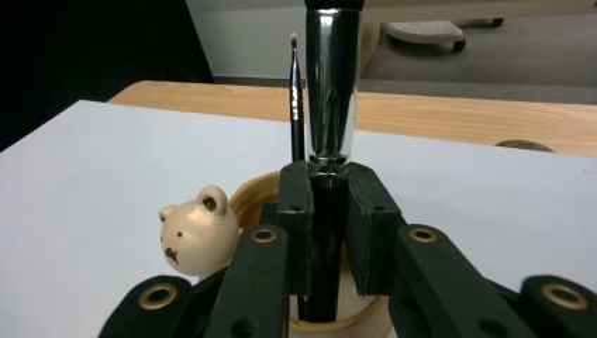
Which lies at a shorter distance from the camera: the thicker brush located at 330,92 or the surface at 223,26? Going with the thicker brush located at 330,92.
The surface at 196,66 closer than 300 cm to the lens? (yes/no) Yes.
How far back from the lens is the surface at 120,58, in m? I'd estimate 1.296 m.
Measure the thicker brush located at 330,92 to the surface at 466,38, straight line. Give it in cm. It's about 192.3 cm.
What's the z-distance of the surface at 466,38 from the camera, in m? 1.639 m from the camera.
